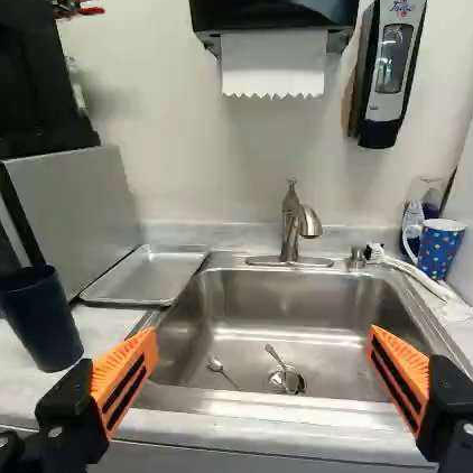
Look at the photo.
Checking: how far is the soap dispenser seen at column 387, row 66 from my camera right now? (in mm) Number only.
562

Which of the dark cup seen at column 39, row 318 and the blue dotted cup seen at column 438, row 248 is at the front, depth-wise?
dark cup

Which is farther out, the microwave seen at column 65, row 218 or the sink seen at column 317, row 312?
sink

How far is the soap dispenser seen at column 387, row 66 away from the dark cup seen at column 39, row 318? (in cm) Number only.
80.9

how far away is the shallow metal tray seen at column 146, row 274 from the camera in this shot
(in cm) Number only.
73.5

